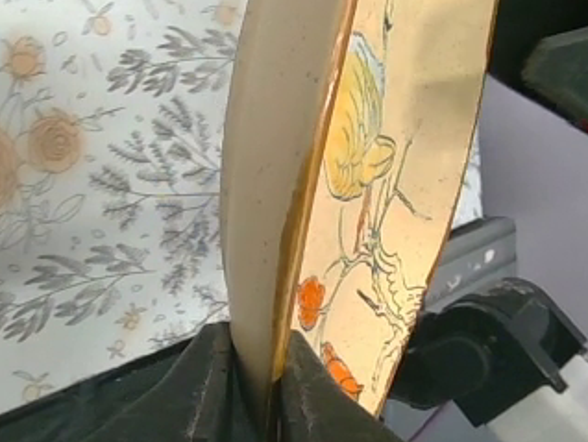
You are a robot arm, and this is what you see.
- Euclidean the surface at x=280, y=370–the surface at x=352, y=320 (mm): 70
- dist the surface at x=111, y=213 to the surface at x=134, y=34 (mm): 92
- range to the surface at x=134, y=34 (mm): 369
- the surface at x=280, y=370 camera distance (mm): 118
- the surface at x=527, y=289 camera depth (mm): 454
- line length the surface at x=41, y=254 to the surface at x=220, y=135 (mm): 133
- closest to lens, the surface at x=220, y=135 or the surface at x=41, y=254: surface at x=41, y=254
- nearer of the surface at x=111, y=213 and the surface at x=352, y=320: surface at x=352, y=320
